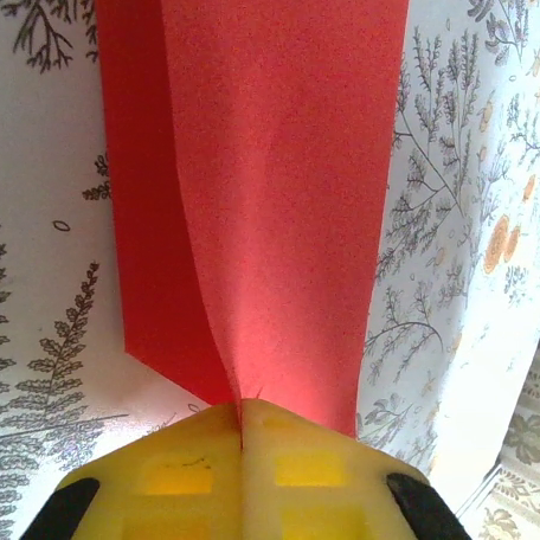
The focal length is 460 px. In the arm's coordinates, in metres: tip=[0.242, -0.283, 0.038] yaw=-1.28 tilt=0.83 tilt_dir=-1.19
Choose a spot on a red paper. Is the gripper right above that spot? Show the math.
Red paper: at (249, 81)
Going straight down, the gripper lands at: (186, 389)
Error right in the picture: about 0.025 m
Error up in the picture: about 0.065 m
Picture right, in the arm's axes = (cos(yaw), sin(yaw)) = (cos(-1.28), sin(-1.28)) = (0.287, -0.958)
Picture up, in the arm's axes = (-sin(yaw), cos(yaw)) = (0.958, 0.287)
Move = error right * picture right + error up * picture up = 0.025 * (0.287, -0.958) + 0.065 * (0.958, 0.287) = (0.069, -0.005) m
Target = tip + move = (0.242, -0.283) + (0.069, -0.005) = (0.311, -0.288) m
Length of the move = sqrt(0.069^2 + (-0.005)^2) = 0.069 m
Lined up (within 0.02 m)? 0.069 >= 0.02, so no
